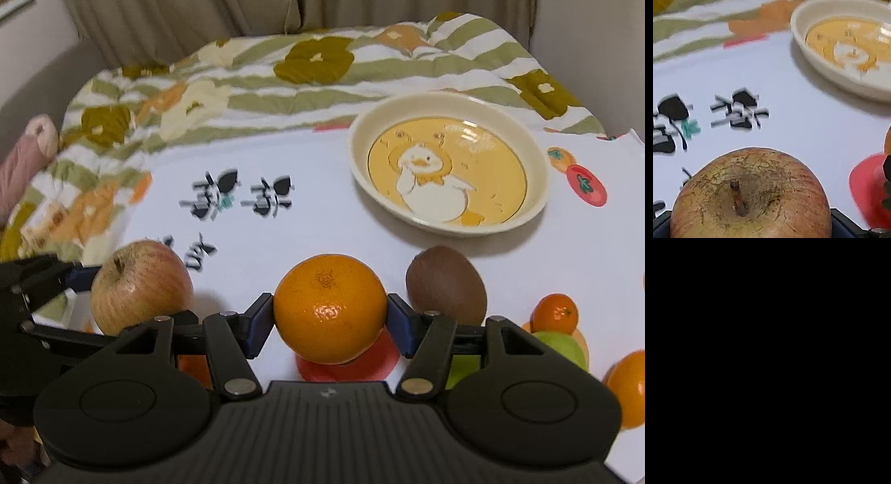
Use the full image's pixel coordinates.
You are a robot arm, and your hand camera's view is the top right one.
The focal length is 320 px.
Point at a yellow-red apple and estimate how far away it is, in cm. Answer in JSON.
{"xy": [750, 225], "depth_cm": 11.0}
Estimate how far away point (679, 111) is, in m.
0.29
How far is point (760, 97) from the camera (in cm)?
30.0
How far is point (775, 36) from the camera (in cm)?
37.0
